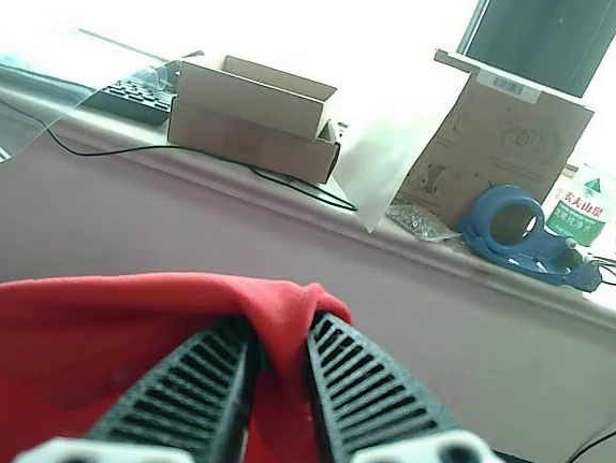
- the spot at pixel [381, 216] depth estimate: 53.4 cm
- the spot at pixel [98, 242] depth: 61.5 cm
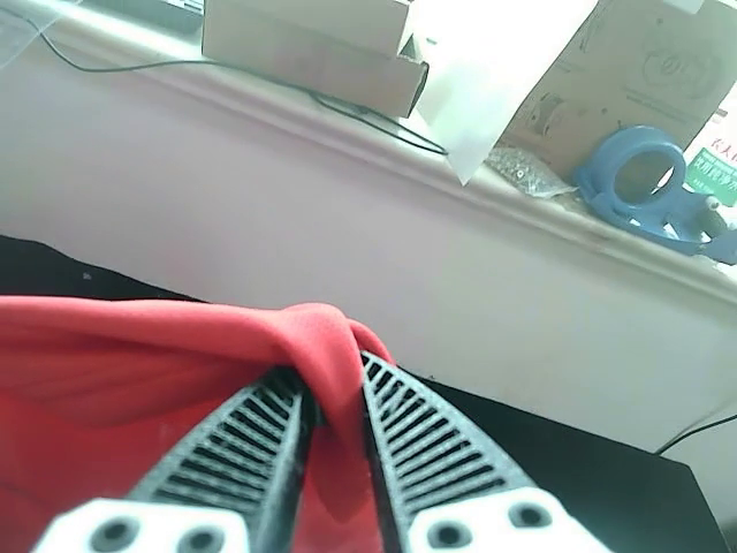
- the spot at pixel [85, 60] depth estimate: 47.5 cm
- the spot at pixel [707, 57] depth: 45.6 cm
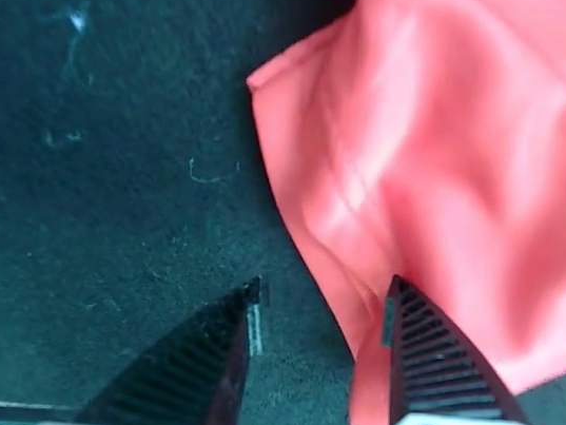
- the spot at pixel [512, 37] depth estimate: 10.3 cm
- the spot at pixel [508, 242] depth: 12.3 cm
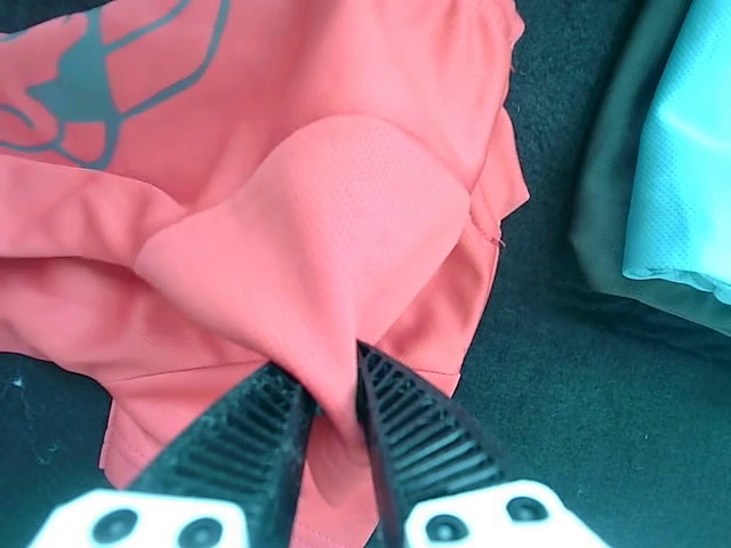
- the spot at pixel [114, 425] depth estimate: 20.8 cm
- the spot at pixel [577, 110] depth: 21.0 cm
